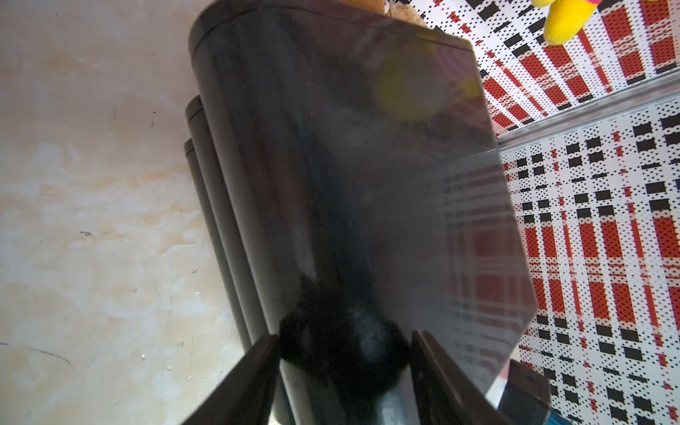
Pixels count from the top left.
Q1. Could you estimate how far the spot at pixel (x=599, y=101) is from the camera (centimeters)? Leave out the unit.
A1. 48.3

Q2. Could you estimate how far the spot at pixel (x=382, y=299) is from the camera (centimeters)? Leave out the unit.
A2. 9.2

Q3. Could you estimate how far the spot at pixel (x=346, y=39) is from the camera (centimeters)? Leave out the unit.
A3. 10.8

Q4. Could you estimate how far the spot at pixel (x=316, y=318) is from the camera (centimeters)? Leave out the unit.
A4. 8.3

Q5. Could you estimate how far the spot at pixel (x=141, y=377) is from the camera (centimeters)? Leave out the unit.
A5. 18.5

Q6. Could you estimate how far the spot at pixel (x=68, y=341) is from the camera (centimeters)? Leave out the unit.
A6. 16.7

